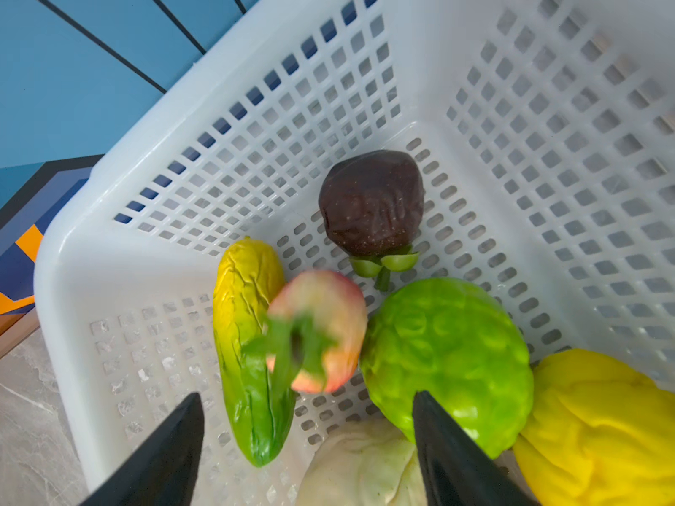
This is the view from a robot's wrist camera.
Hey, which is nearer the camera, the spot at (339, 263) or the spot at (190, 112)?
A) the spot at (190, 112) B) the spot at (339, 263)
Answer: A) the spot at (190, 112)
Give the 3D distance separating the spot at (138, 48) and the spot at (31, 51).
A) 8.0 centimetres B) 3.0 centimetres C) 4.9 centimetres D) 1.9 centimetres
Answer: C) 4.9 centimetres
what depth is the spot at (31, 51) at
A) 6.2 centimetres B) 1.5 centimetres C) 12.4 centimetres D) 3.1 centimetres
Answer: C) 12.4 centimetres
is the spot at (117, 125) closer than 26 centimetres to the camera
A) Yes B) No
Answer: A) Yes
